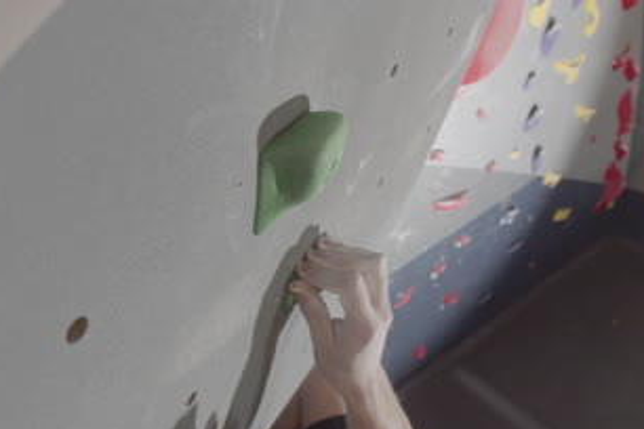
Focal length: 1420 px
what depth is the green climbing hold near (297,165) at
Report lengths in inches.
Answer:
59.1
